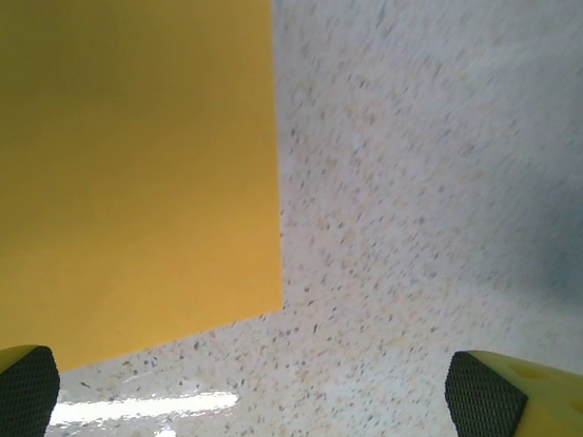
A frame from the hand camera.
Right or left: which way to slide the gripper toward the paper seen at [88, 143]? Answer in a sentence. Answer: To bring the tool in line with the paper seen at [88, 143], nudge it left.
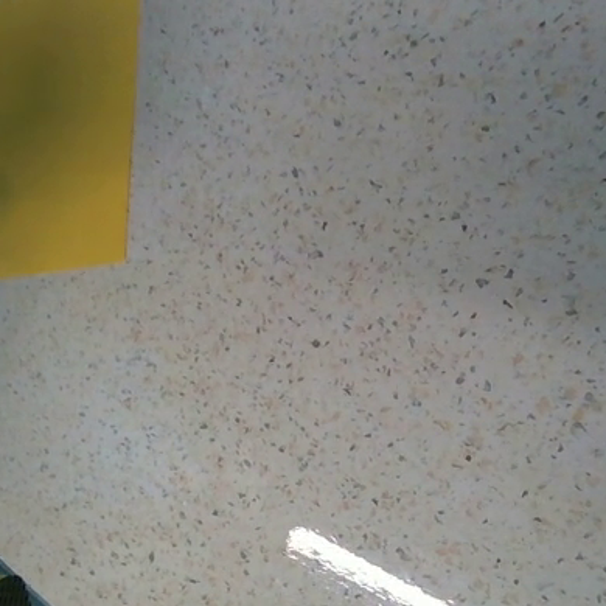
Right or left: which way to slide the gripper toward the paper seen at [45, 140]? Answer in a sentence. Answer: To bring the tool in line with the paper seen at [45, 140], nudge it left.
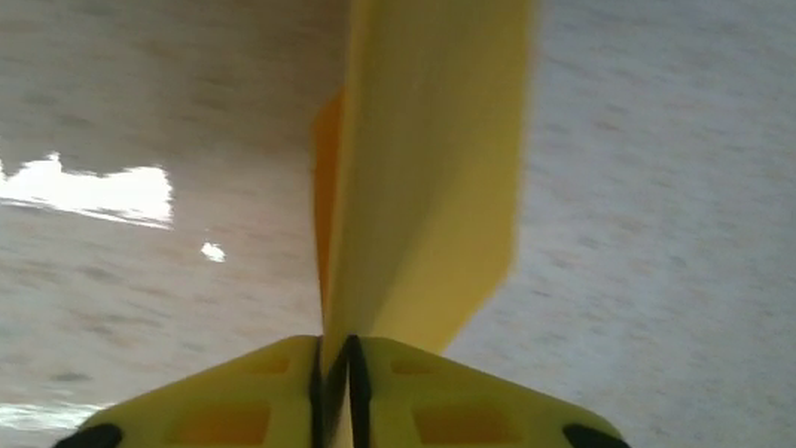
Right or left: which way to slide the gripper toward the paper plane seen at [442, 84]? Answer in a sentence. Answer: To bring the tool in line with the paper plane seen at [442, 84], nudge it right.
